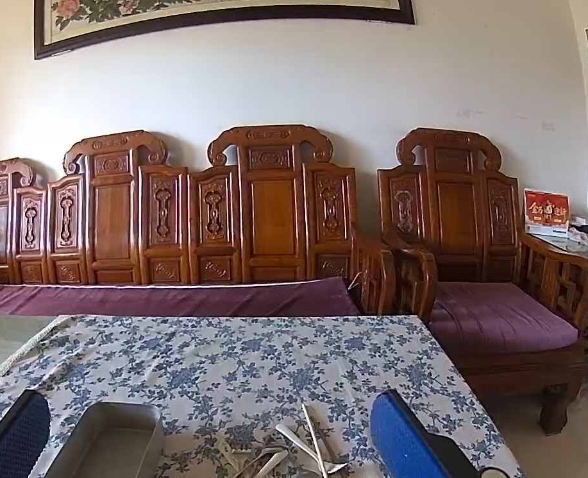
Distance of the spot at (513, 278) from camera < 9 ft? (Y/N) Y.
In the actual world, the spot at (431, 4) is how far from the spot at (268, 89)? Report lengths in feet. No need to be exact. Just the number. 3
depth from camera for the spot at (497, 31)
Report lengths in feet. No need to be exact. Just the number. 5
